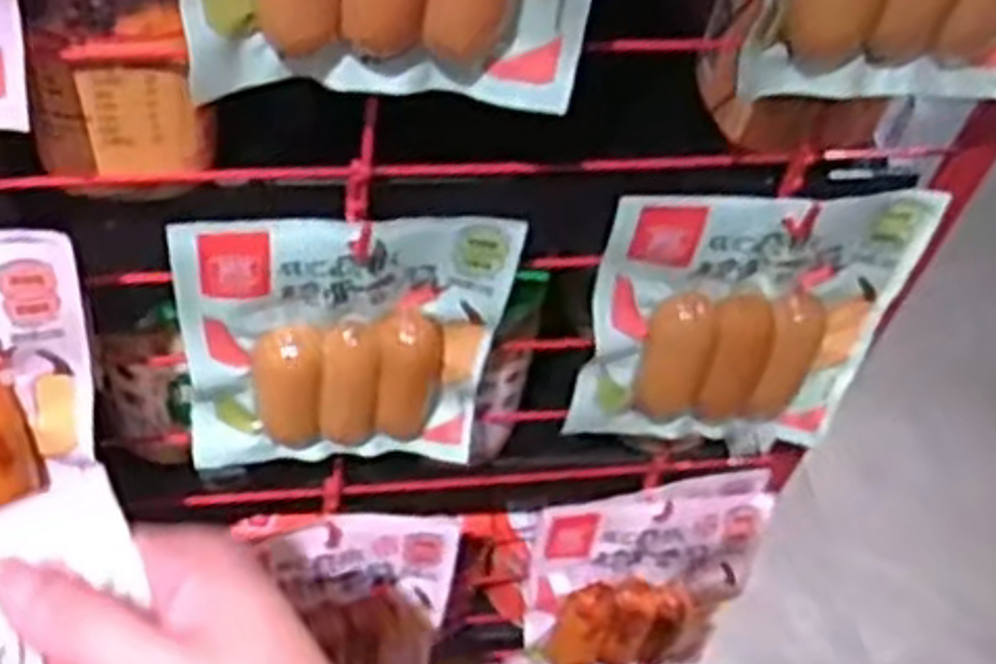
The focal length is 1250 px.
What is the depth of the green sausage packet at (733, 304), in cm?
53.3
